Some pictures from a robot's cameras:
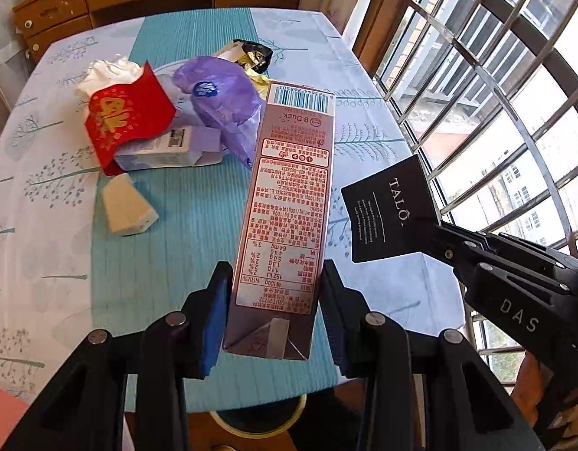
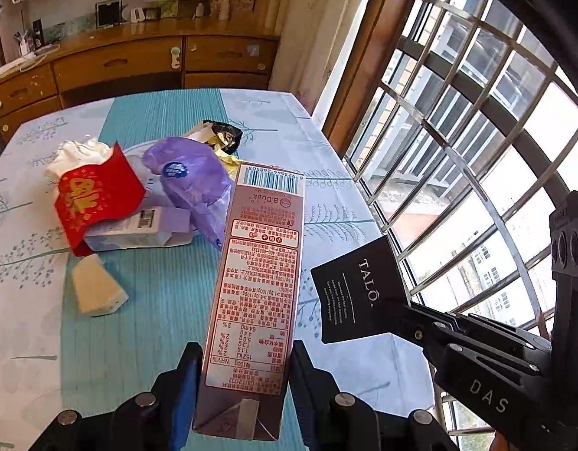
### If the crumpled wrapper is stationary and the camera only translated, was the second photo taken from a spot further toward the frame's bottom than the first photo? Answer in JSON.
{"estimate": "no"}

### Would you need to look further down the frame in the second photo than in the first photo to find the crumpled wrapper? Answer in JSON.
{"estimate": "yes"}

